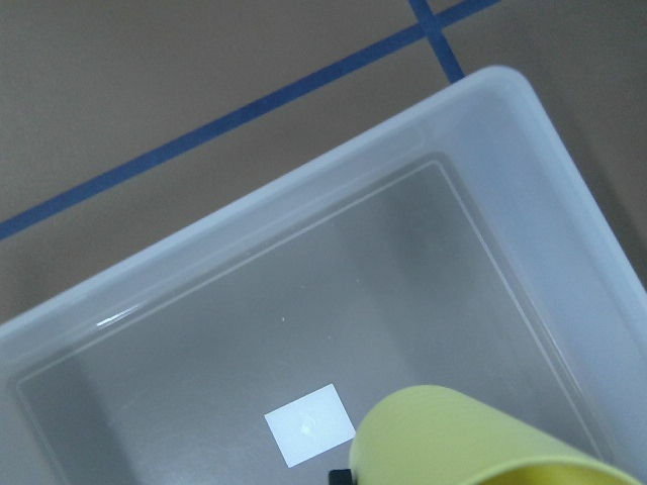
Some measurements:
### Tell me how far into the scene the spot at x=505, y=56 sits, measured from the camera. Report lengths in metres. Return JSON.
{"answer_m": 0.284}

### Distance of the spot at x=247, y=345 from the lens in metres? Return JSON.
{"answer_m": 0.282}

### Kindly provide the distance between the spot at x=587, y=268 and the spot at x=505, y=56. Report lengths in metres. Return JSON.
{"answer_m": 0.147}

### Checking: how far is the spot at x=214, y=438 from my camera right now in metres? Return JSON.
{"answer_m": 0.280}

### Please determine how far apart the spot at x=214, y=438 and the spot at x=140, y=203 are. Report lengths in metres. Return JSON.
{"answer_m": 0.148}

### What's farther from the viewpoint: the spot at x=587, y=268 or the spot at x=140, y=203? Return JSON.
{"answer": "spot at x=140, y=203"}

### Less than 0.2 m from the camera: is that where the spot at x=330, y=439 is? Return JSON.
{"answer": false}

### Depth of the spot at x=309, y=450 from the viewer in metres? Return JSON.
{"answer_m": 0.279}

